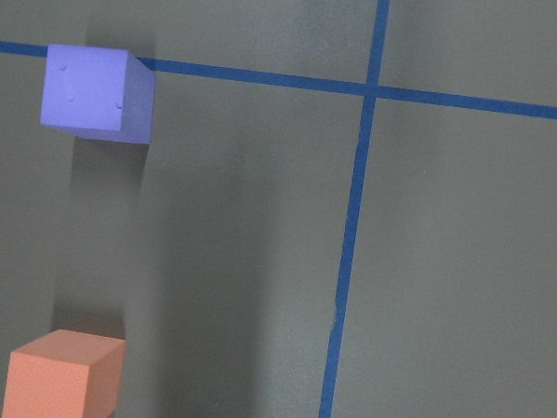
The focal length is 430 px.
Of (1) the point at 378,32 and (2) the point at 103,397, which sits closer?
(2) the point at 103,397

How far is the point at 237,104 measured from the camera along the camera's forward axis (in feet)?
1.208

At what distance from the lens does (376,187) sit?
0.361 m

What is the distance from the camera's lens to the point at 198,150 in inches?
14.54

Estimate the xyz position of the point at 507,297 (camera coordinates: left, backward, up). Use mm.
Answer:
(-190, -354, -73)

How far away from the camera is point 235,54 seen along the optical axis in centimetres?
36.8

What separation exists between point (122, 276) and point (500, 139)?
0.341 metres

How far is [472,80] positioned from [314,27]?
14.0 centimetres

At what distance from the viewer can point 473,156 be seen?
1.170ft

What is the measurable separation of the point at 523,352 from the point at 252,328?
226 mm

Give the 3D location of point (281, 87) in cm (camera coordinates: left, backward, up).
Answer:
(-0.2, -36.6, 10.4)

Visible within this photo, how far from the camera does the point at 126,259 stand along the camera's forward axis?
37.2 cm

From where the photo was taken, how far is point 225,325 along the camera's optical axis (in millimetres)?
366

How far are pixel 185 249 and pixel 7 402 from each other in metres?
0.168

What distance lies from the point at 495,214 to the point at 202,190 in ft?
0.809

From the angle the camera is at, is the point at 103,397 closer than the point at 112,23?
Yes

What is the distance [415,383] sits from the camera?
35.8 centimetres

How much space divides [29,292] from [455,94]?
40.4 cm

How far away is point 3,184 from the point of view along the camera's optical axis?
378 millimetres

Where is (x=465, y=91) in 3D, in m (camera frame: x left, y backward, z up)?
(-0.156, -0.358, 0.098)

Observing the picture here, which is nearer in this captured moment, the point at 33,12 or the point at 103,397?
the point at 103,397
